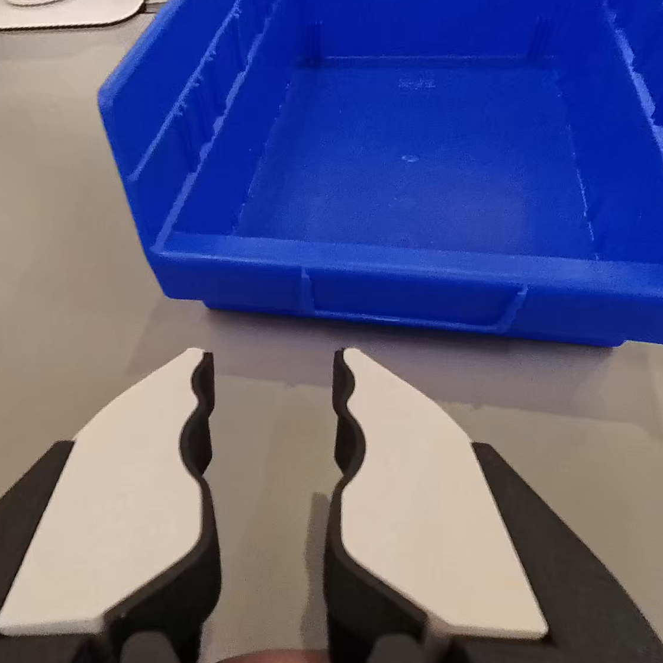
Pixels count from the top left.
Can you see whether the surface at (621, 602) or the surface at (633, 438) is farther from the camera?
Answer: surface at (633, 438)
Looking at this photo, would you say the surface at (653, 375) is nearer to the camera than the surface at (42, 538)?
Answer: No
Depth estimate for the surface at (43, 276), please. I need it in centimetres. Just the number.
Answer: 24.8
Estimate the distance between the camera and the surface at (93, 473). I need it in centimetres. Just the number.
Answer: 7.7
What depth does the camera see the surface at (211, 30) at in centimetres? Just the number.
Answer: 23.6
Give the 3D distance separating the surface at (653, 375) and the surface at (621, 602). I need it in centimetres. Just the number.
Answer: 17.3
